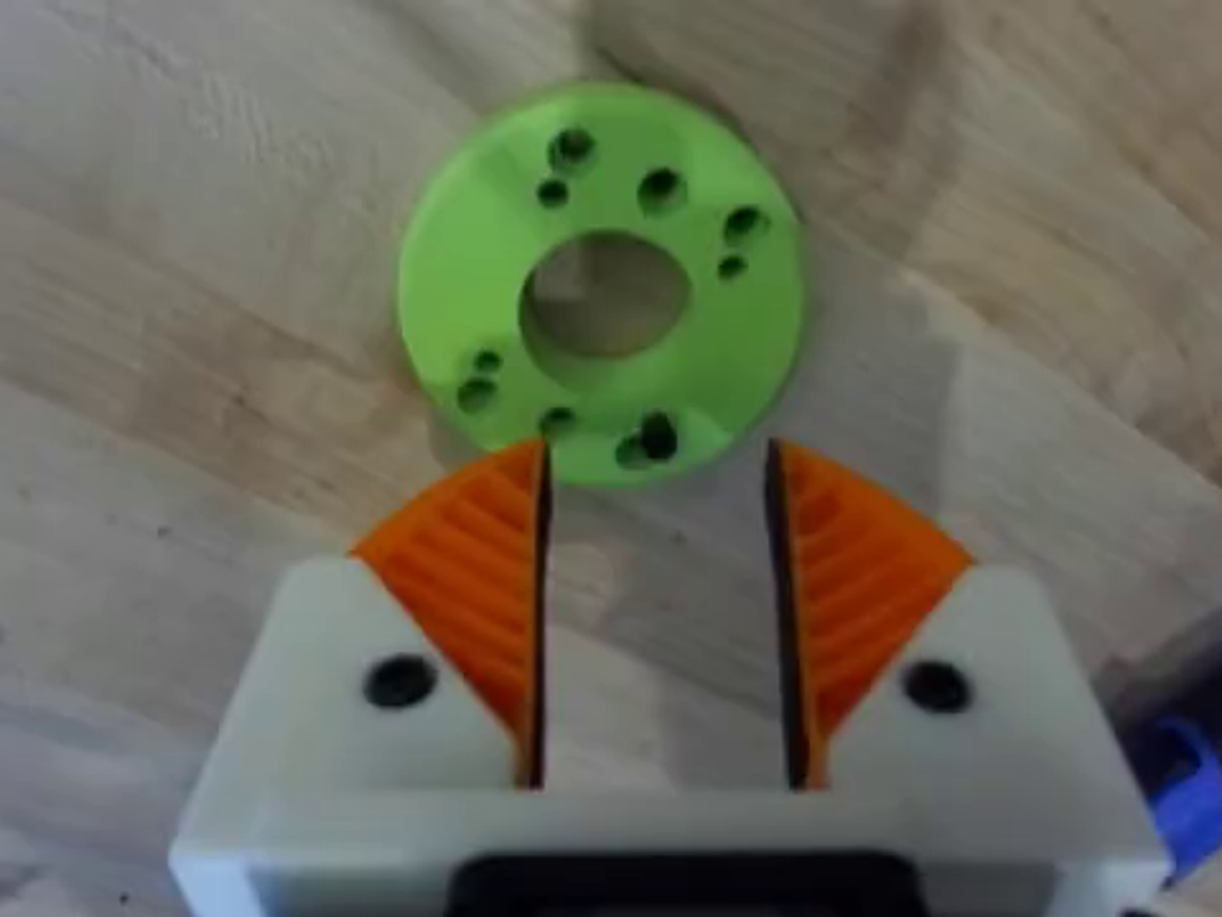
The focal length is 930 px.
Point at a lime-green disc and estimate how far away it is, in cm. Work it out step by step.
Pixel: (604, 161)
Edge pixels: (417, 206), (794, 361)
Size in pixels = √((794 − 417)² + (361 − 206)²) = 408 px
True size ≈ 8.6 cm
Distance from the camera = focal length × true size / size in pixels = 930 × 8.6 / 408 = 19.6 cm
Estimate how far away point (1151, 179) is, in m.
0.21
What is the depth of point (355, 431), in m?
0.23
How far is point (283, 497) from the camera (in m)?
0.24
